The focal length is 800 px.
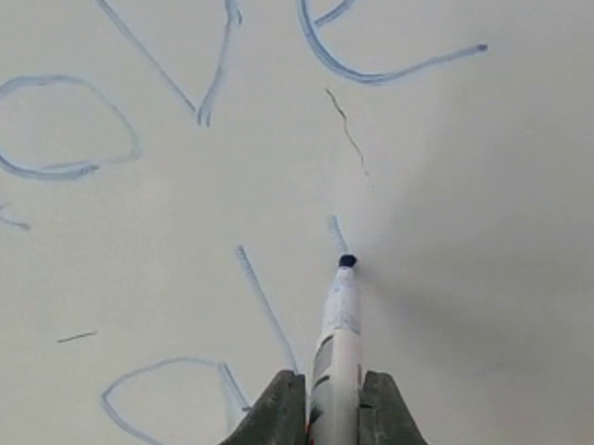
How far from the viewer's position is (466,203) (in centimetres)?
18.3

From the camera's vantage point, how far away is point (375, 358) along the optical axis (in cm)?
20.8

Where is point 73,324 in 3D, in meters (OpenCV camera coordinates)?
(-0.057, 0.027, 0.211)

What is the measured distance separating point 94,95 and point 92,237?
36 millimetres

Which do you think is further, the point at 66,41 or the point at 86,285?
the point at 86,285

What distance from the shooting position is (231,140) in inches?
7.14

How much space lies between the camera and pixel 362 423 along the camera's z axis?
116mm

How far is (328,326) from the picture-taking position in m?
0.17

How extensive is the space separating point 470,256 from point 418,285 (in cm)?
1.5

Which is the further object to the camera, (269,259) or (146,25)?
(269,259)

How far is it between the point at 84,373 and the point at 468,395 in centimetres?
10.4

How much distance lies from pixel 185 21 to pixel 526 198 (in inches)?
3.28

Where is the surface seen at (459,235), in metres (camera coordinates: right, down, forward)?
(0.039, 0.003, 0.187)

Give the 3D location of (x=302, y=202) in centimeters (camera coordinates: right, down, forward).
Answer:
(0.2, -0.4, 18.7)

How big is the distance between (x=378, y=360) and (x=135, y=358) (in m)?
0.07

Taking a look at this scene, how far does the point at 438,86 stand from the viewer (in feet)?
0.56

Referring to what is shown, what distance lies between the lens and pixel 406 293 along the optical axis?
0.20 m

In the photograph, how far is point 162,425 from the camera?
0.23 meters

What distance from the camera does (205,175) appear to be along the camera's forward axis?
0.612 feet

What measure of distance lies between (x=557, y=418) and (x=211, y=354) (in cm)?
9.6
